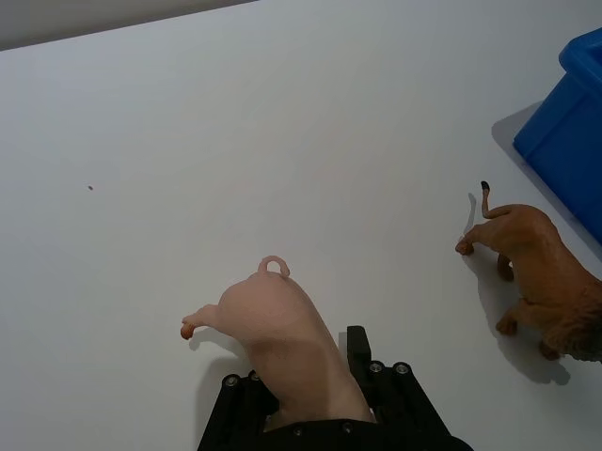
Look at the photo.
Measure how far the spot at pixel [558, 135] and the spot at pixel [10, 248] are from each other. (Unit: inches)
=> Estimated: 12.0 inches.
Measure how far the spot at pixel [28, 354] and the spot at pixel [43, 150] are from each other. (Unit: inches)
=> Estimated: 4.5 inches.
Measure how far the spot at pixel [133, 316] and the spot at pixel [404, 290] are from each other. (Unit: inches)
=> Estimated: 5.4 inches.
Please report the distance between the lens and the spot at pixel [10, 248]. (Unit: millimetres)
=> 182 millimetres.
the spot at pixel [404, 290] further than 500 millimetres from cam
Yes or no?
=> no
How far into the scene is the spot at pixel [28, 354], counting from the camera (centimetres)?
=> Its depth is about 16.1 centimetres.
